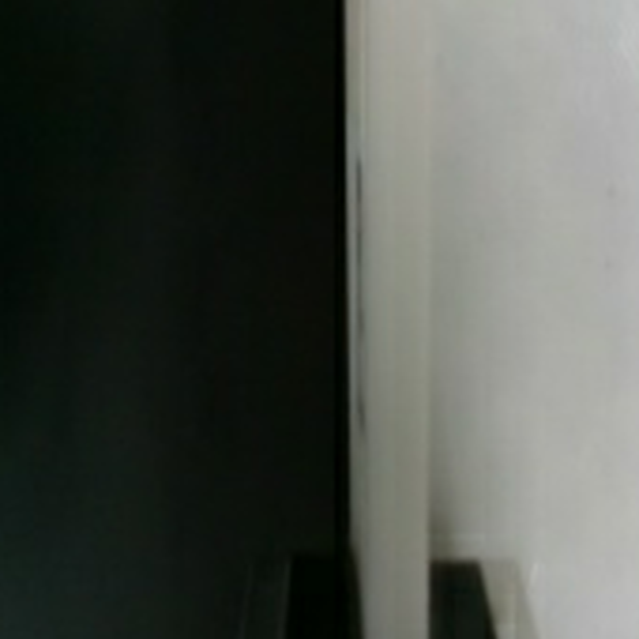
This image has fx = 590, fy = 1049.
Q1. Tell me the distance from the camera to the spot at pixel (201, 264). (Unit: cm)
A1. 10.9 cm

Q2. Work out how far the spot at pixel (155, 133) is from the camera's viewpoint. (Unit: cm)
A2. 10.7 cm

Q3. Is the spot at pixel (39, 283) less than 5 cm away from where the picture was taken? (Y/N)
A3. N

